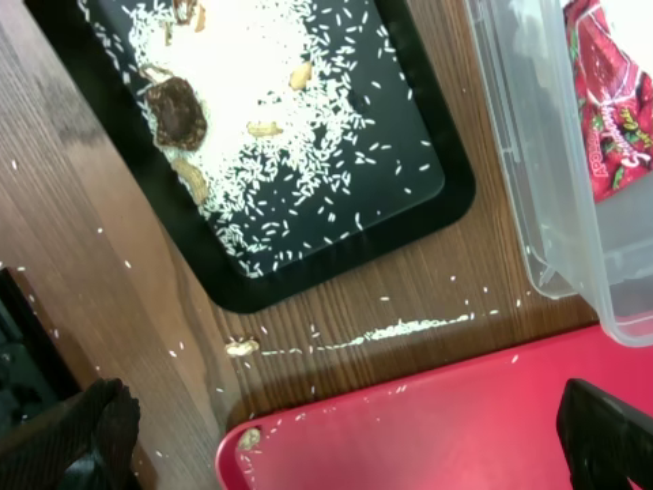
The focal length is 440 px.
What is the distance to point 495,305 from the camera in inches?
13.16

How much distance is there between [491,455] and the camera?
37.6 cm

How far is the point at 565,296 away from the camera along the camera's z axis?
1.085 ft

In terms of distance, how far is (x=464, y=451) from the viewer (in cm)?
37.5

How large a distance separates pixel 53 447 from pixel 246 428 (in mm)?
315

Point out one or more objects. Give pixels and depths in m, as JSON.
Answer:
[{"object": "black tray", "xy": [319, 204], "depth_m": 0.313}]

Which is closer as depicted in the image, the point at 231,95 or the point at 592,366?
the point at 231,95

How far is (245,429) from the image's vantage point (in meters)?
0.367

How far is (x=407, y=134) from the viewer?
0.973 feet

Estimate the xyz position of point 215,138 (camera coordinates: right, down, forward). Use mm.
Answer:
(-74, -72, 300)

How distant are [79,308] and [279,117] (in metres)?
0.211

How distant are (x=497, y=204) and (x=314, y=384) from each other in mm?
200

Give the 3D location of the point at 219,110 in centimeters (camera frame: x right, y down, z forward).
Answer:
(-7.0, -8.8, 29.5)

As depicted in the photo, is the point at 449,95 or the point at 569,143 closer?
the point at 569,143

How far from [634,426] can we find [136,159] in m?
0.291

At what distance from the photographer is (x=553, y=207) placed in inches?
11.34

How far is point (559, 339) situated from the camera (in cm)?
33.7

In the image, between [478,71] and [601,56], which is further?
[478,71]
